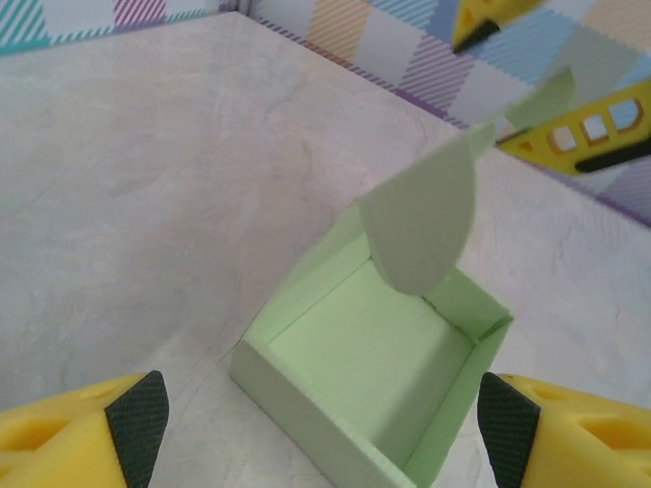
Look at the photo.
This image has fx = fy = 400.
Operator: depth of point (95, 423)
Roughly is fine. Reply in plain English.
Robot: The depth is 65 millimetres.
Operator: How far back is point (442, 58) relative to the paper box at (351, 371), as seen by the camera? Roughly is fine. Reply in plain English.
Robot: It's 355 millimetres deeper.
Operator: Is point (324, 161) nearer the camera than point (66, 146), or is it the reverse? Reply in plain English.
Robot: Point (66, 146) is closer.
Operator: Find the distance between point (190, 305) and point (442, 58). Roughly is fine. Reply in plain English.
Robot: It comes to 544 millimetres.
